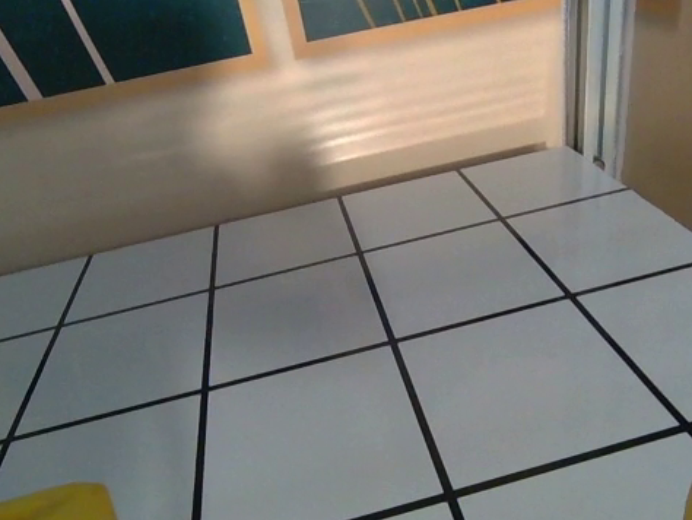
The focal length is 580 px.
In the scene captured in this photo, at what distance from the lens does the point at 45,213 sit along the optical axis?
47.8cm

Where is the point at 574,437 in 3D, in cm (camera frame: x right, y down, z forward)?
(9.4, 7.2, 22.6)

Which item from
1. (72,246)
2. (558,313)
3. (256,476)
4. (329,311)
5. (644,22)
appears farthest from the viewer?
(72,246)

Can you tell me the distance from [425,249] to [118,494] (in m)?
0.226

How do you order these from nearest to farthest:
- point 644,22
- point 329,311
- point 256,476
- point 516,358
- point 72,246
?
point 256,476 → point 516,358 → point 329,311 → point 644,22 → point 72,246

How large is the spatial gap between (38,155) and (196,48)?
14.7 centimetres

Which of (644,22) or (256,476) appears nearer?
(256,476)

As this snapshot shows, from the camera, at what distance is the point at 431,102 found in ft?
1.603

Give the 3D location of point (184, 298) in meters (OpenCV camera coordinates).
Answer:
(-0.104, 0.025, 0.378)

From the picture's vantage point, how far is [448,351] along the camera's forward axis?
286mm

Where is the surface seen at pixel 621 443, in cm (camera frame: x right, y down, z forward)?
(11.0, 7.3, 21.9)

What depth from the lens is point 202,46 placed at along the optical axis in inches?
17.58

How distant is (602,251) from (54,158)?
1.327 feet

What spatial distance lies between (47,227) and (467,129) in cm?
35.9

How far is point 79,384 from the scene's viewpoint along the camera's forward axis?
320 millimetres

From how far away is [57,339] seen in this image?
36.4 cm

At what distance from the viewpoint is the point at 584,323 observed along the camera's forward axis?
28.5cm

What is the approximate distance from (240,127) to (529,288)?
0.272 metres

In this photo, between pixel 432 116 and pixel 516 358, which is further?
pixel 432 116

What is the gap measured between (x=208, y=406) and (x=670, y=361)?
22.0 cm

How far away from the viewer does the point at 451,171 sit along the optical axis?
1.695ft

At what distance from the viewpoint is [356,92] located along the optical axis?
18.76 inches

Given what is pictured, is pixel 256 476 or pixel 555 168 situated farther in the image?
pixel 555 168
